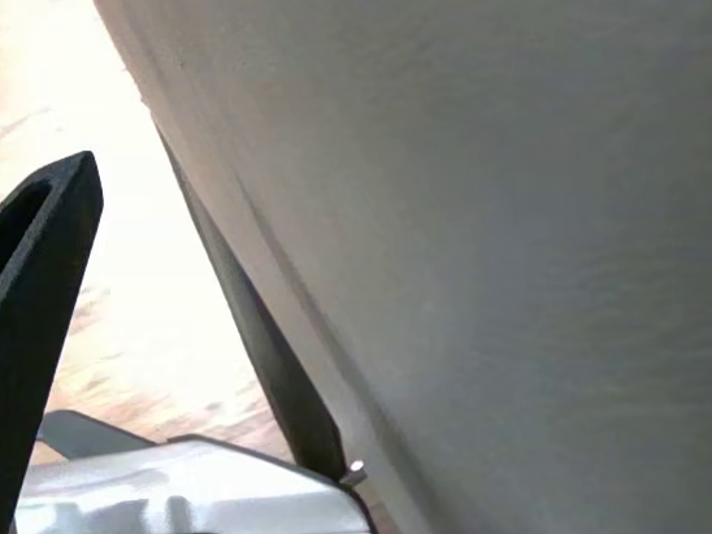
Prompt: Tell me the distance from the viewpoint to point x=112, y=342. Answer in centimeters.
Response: Roughly 99.8 centimeters.

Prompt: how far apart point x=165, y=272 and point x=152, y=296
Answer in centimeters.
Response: Around 3.9 centimeters.

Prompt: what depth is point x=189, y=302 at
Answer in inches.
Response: Looks like 39.9 inches.

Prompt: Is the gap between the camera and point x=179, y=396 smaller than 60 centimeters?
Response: no

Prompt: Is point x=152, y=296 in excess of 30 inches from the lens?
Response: yes

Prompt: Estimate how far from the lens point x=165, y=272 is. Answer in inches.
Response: It's about 41.3 inches away.

